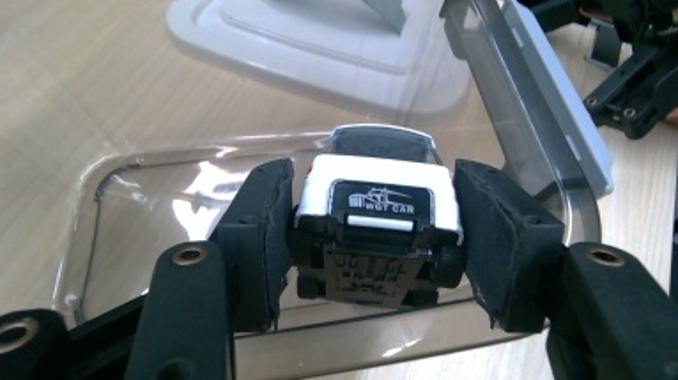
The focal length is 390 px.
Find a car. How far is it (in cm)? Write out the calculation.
Position in the image: (376, 246)
Endpoints: (298, 206), (460, 224)
Size in the image = √((460 - 298)² + (224 - 206)²) = 163 px
True size ≈ 3.8 cm
Distance from the camera = focal length × true size / size in the image = 390 × 3.8 / 163 = 9.1 cm
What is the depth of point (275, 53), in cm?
29.0
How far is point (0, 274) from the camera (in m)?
0.214
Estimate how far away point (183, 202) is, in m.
0.238
